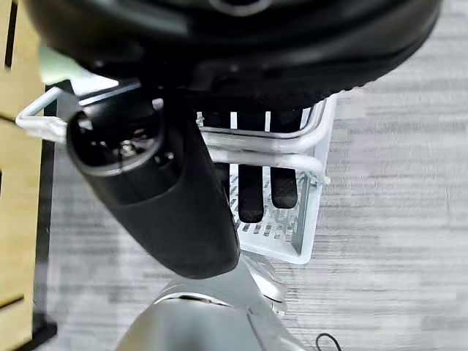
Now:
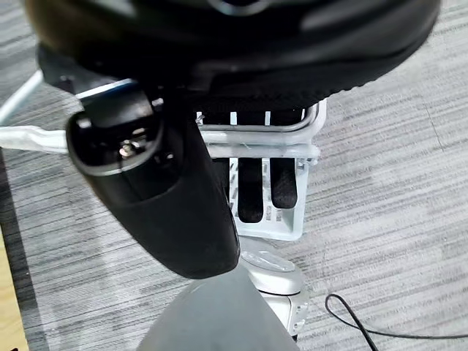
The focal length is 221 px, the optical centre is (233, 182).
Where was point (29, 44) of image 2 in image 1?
hidden
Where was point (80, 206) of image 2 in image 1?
hidden
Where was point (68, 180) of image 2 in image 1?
hidden
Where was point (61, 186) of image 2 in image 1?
hidden
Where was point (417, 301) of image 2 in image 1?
out of view
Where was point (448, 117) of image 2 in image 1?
out of view
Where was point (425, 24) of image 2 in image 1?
on the gripper
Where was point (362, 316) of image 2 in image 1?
out of view
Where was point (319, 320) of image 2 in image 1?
out of view
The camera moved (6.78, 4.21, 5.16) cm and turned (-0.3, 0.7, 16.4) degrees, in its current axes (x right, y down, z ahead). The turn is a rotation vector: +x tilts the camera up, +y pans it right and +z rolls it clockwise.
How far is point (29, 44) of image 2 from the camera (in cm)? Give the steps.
Match in image 1: hidden, so can't triangulate
Estimated depth ≈ 65.4 cm
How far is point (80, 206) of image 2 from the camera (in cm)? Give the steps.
Match in image 1: hidden, so can't triangulate
Estimated depth ≈ 60.7 cm
